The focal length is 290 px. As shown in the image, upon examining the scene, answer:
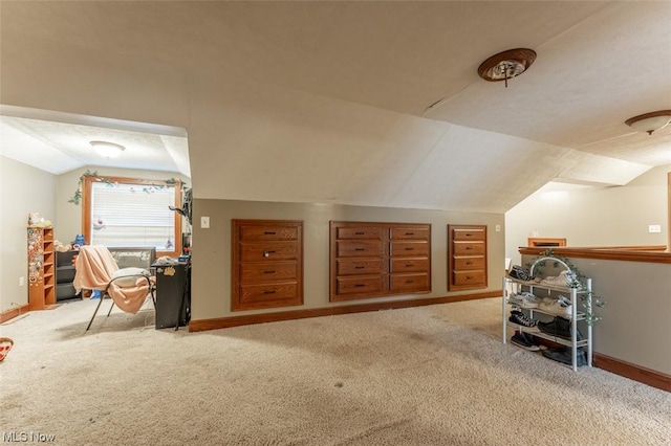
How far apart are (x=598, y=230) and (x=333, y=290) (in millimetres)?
5384

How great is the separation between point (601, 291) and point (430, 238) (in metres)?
2.11

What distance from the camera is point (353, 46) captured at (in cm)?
171

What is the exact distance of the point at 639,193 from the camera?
5.06 meters

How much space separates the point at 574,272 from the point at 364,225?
2.22 m

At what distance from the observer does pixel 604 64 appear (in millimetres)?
1906

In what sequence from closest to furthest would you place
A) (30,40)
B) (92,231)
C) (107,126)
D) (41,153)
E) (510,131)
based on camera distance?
1. (30,40)
2. (107,126)
3. (510,131)
4. (41,153)
5. (92,231)

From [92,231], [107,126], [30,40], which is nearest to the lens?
[30,40]

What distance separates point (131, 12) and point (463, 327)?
12.5ft

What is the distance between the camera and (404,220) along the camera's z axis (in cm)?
418

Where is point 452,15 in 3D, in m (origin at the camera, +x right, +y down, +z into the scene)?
(0.58, -1.03, 1.44)

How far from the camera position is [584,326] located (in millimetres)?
2445

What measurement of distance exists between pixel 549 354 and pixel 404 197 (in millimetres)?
2272

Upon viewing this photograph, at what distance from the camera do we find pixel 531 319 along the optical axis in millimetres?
2762

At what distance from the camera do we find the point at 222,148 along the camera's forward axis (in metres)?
2.74

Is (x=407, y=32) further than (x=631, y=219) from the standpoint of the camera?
No

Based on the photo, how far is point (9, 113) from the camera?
221 centimetres

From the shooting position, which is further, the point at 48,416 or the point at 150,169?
the point at 150,169

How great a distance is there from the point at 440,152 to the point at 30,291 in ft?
18.5

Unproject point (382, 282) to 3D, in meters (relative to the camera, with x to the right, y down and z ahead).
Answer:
(0.64, 0.82, 4.02)

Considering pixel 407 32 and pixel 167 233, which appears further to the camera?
pixel 167 233

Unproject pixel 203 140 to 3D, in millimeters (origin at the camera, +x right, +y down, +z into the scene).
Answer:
(-1185, -741, 2623)

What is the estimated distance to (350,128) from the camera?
9.09ft
